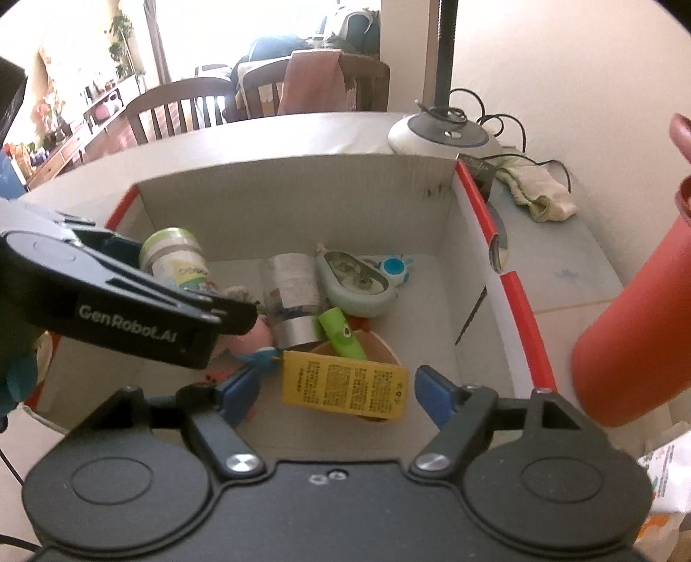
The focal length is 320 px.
**Question:** Would you mind estimating how wide the yellow carton at (370, 389) is?
**Answer:** 30 millimetres

**Question:** Distance between the yellow carton at (370, 389) and the cloth at (313, 84) please
**Answer:** 941 millimetres

**Question:** Give me a length estimate for the yellow carton at (370, 389).
**Answer:** 69 millimetres

**Question:** Tell me which of the yellow carton at (370, 389) and the cloth at (313, 84) is more distant from the lens.
**Answer:** The cloth

